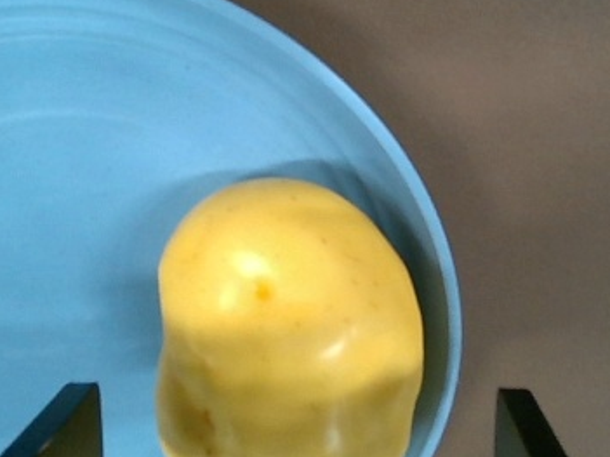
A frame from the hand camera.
From where the camera sits, does the point at 26,452 lie nearer than the point at 298,409? (yes/no)
yes

Which is further into the scene, the point at 484,304 or the point at 188,72?
the point at 484,304

Can you tell how far the point at 386,442 is from the camera? Answer in centimetres.
15.6 cm

How far does the point at 188,72 sit from the point at 298,409? Answer in centimetres.
8.2 cm

In this picture, how far from the camera is the point at 7,238? Answer in centimetres.
18.4 cm

What depth would a depth sensor at the camera report for the point at 35,306? Answer in centimetres.
19.2 cm

